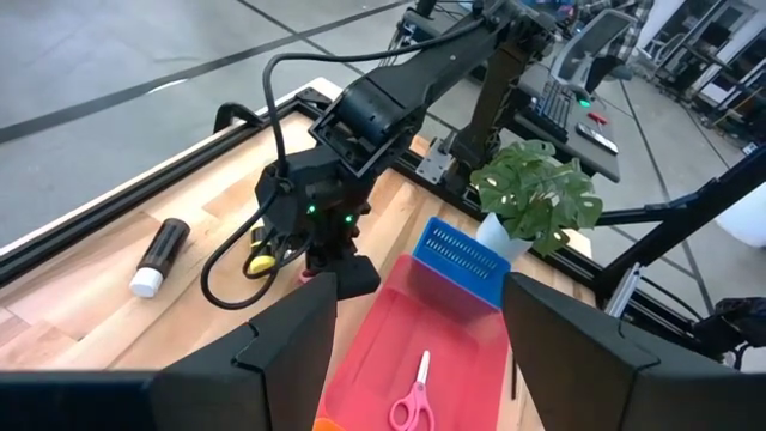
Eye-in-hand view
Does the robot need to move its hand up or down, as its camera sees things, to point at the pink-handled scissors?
down
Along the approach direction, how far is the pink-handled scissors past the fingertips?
26.7 cm
